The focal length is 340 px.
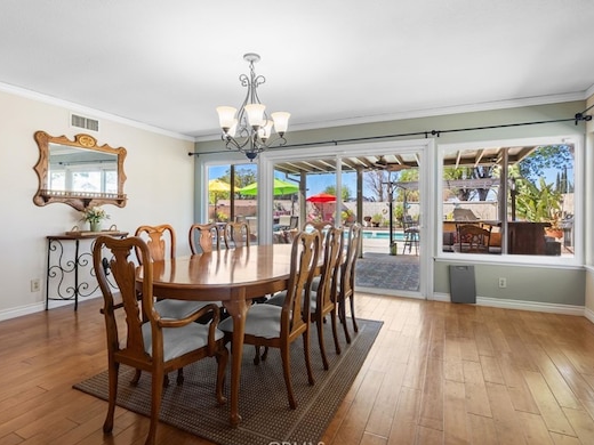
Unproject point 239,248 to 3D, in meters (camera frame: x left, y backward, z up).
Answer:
(0.63, -3.64, -0.28)

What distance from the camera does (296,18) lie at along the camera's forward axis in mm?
2240

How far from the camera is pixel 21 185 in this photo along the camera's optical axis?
3.53 meters

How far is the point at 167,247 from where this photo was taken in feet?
17.8

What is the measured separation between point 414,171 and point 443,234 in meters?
0.91

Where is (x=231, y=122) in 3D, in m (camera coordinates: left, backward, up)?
(0.54, -2.72, 0.82)

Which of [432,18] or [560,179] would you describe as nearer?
[432,18]

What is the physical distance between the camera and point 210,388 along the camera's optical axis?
7.21 ft

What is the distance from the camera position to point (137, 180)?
4.88m

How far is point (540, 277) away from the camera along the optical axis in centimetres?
403

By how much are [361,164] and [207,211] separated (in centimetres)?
285

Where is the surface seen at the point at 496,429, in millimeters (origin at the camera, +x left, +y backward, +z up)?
(-1050, -1865, -1095)

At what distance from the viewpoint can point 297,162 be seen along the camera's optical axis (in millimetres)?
5292

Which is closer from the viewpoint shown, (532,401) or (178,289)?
(178,289)

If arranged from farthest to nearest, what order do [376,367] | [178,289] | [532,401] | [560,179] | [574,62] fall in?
[560,179] → [574,62] → [376,367] → [532,401] → [178,289]

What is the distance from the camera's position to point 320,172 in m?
5.21

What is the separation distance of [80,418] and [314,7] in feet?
9.18

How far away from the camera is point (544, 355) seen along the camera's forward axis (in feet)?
9.20

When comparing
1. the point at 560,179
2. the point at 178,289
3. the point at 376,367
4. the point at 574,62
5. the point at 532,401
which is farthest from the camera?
the point at 560,179

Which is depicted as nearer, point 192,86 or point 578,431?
point 578,431

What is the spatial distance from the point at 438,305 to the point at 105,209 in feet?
14.6

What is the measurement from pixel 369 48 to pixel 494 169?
2581mm

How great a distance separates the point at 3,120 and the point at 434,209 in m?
5.01
